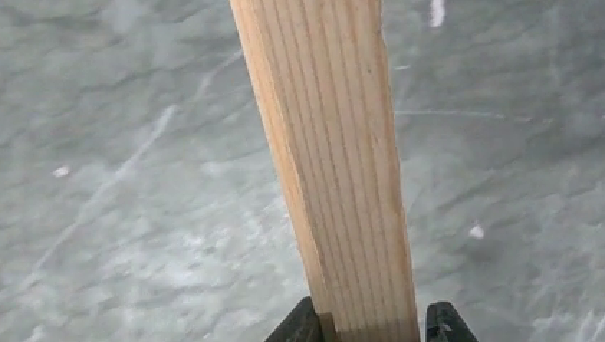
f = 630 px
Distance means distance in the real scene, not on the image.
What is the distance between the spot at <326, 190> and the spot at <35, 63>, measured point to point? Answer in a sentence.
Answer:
A straight line from the spot at <326, 190> to the spot at <35, 63> would be 13.0 cm long.
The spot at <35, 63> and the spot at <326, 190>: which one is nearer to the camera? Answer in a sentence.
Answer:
Looking at the spot at <35, 63> and the spot at <326, 190>, what sits nearer the lens is the spot at <326, 190>.
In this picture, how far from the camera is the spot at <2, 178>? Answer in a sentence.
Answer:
In camera coordinates, the spot at <2, 178> has a depth of 22.2 cm.
